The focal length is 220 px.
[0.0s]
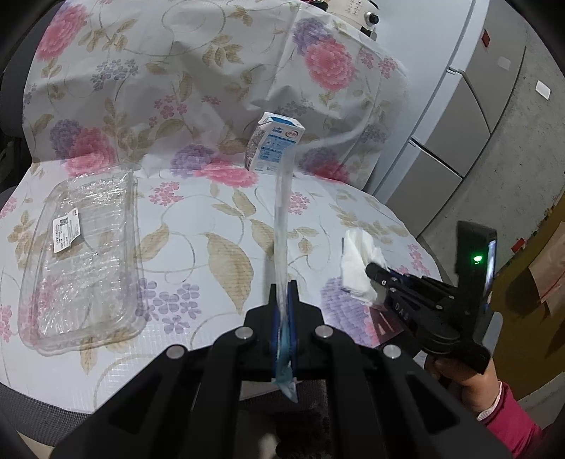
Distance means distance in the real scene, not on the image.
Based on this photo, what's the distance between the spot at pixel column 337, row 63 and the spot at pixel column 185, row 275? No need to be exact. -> It's about 42 cm.
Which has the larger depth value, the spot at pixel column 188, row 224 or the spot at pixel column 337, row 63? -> The spot at pixel column 337, row 63 is the more distant one.
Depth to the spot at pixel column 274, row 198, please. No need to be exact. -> It's 32 cm away.
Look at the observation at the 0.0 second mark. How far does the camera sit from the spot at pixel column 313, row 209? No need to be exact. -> Roughly 33 cm.
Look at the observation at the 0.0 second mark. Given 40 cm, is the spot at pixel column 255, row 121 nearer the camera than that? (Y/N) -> Y
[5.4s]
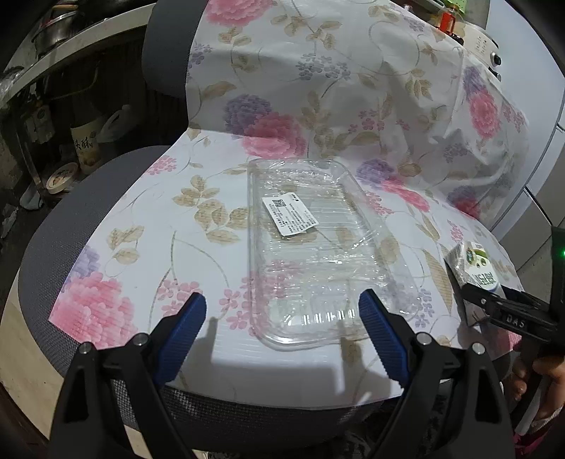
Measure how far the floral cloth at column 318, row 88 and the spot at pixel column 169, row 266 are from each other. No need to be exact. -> Roughly 30 cm in a straight line.
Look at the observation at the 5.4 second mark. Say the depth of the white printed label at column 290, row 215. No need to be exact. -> Close to 22 cm.
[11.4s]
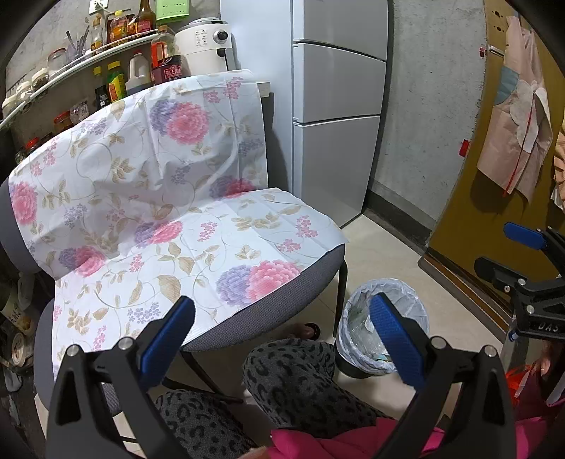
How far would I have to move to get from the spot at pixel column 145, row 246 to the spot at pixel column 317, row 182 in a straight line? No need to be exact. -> 62 cm or so.
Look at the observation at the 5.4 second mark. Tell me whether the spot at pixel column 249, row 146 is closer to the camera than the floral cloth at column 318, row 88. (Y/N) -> N
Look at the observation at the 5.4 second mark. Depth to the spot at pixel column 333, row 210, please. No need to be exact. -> The camera is 24 cm from the spot at pixel column 333, row 210.
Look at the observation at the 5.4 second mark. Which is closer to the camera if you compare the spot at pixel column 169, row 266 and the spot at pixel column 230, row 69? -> Closer: the spot at pixel column 169, row 266
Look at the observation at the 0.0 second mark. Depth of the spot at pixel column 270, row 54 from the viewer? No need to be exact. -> 25 cm.
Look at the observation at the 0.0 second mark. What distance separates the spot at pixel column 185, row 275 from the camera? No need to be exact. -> Estimated at 17 cm.
